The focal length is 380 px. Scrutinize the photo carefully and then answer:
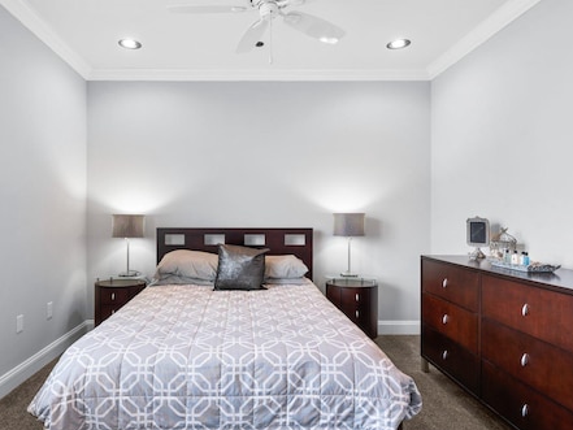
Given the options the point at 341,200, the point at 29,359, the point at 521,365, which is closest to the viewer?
the point at 521,365

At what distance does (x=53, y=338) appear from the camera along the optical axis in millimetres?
3026

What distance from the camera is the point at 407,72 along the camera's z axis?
4046mm

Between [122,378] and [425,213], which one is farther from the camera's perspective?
[425,213]

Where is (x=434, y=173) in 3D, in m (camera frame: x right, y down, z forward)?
(1.47, -0.42, 4.08)

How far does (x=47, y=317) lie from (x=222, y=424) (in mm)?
2102

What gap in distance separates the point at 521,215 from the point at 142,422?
2756 millimetres

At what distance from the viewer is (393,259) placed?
13.4ft

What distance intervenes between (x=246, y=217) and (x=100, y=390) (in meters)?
2.49

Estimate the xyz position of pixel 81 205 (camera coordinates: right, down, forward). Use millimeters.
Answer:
(-2066, -92, 3573)

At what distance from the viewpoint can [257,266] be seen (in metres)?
3.21

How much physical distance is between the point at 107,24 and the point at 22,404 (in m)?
2.77

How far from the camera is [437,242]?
400 centimetres

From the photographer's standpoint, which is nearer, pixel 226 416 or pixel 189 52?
pixel 226 416

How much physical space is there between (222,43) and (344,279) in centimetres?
248

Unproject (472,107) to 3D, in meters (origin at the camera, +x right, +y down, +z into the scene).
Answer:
(1.55, -0.92, 3.46)

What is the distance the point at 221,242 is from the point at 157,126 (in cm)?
137

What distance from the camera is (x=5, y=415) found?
2.11 m

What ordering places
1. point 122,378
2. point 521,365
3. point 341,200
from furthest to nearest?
point 341,200 → point 521,365 → point 122,378

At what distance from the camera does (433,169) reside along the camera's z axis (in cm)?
410

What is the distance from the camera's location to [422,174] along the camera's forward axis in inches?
163

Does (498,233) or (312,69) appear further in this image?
(312,69)

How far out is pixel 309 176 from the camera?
401 cm
